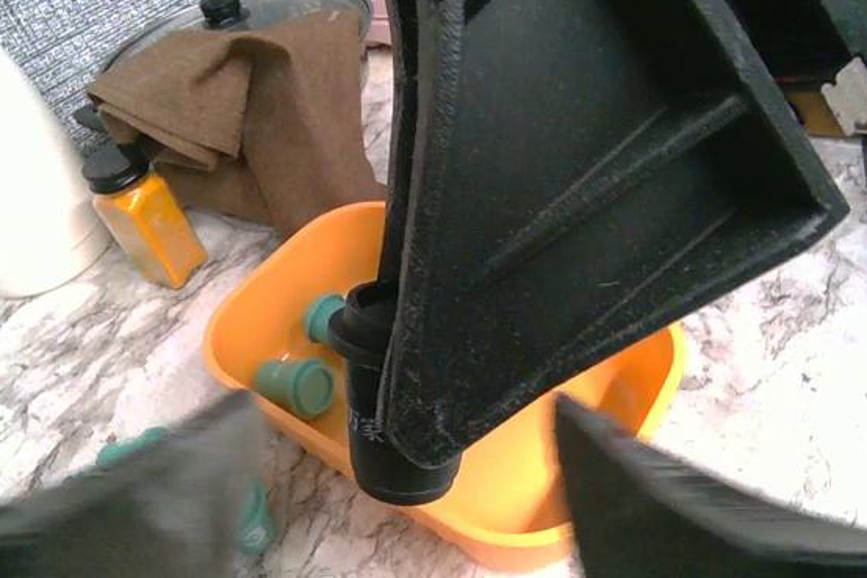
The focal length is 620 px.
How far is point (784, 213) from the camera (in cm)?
9.5
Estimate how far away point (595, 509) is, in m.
0.11
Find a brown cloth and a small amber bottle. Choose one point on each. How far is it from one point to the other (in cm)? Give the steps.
Brown cloth: pixel (249, 115), depth ≈ 43.9 cm
Small amber bottle: pixel (138, 209), depth ≈ 42.7 cm
Difference across the image ≈ 10.2 cm
Depth difference = 43.9 - 42.7 = 1.2 cm
Straight-line distance = √(difference across the image² + depth difference²) = √(10.2² + 1.2²) = 10.3 cm
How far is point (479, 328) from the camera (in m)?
0.11
